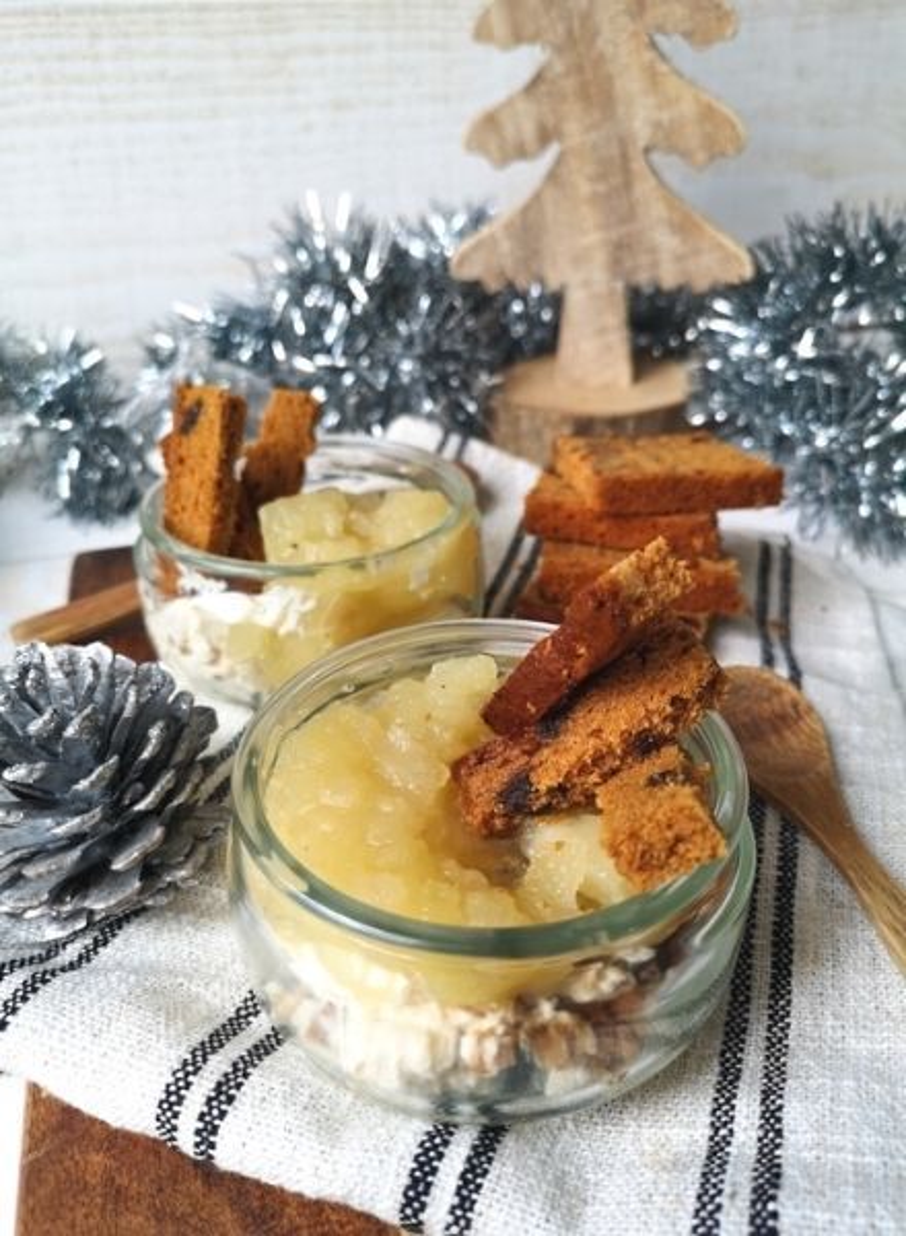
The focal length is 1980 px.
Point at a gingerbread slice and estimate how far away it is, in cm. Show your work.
Pixel: (591, 732)
Edge pixels: (464, 816), (709, 654)
Apparent span = sqrt((709 - 464)^2 + (816 - 654)^2) = 294 px
True span: about 5.0 cm
Depth = focal length * true span / apparent span = 1980 * 5.0 / 294 = 33.7 cm
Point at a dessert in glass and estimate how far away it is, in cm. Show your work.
Pixel: (489, 870)
Edge pixels: (229, 862), (752, 878)
Apparent span = sqrt((752 - 229)^2 + (878 - 862)^2) = 523 px
True span: about 8.5 cm
Depth = focal length * true span / apparent span = 1980 * 8.5 / 523 = 32.2 cm
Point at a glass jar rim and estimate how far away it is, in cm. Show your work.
Pixel: (464, 936)
Edge pixels: (233, 767), (752, 882)
Apparent span = sqrt((752 - 233)^2 + (882 - 767)^2) = 532 px
True span: about 8.5 cm
Depth = focal length * true span / apparent span = 1980 * 8.5 / 532 = 31.6 cm
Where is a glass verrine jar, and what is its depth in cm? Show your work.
Pixel: (476, 979)
Edge pixels: (233, 847), (703, 1020)
Apparent span = sqrt((703 - 233)^2 + (1020 - 847)^2) = 501 px
True span: about 8.0 cm
Depth = focal length * true span / apparent span = 1980 * 8.0 / 501 = 31.6 cm
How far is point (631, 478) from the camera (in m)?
0.466
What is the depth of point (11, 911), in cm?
35.7
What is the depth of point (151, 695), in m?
0.384
